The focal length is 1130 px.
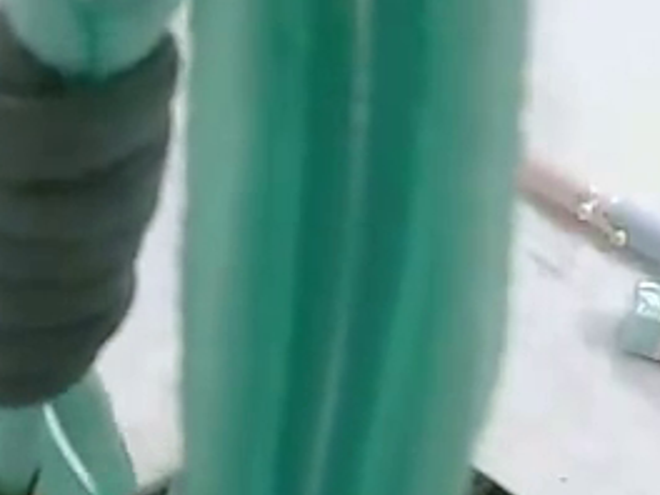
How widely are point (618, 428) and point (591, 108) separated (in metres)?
0.146

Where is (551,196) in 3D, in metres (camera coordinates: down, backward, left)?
(-0.017, -0.375, -0.072)

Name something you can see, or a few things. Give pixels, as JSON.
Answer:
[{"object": "teal fabric zip pouch", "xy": [346, 176]}]

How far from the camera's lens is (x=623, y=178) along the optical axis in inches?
15.21

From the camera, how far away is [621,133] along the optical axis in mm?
405

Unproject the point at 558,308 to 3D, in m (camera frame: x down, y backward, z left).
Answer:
(0.018, -0.338, -0.068)

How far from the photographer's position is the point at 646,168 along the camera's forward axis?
39.2 cm

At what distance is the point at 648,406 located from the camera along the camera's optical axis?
1.035ft

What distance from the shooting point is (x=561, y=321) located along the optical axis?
334 millimetres

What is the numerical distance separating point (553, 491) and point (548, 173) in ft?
0.426

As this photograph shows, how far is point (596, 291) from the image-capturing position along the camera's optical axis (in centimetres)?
34.7

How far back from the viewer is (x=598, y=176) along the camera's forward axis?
38.6cm

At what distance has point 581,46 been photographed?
0.443 meters
